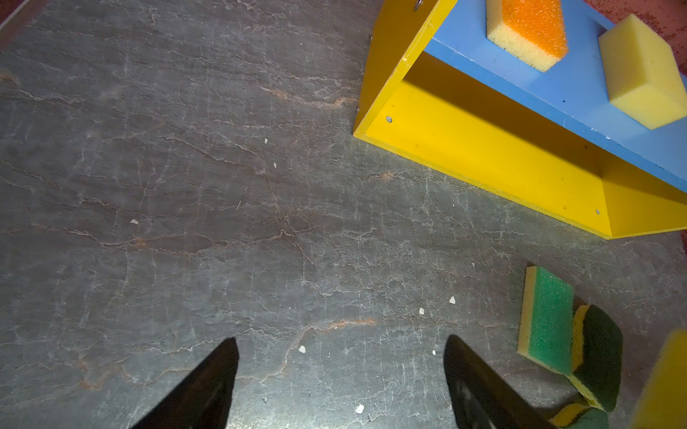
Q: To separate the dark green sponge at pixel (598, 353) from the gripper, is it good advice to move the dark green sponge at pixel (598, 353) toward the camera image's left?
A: no
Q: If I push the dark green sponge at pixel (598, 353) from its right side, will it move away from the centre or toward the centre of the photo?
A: toward the centre
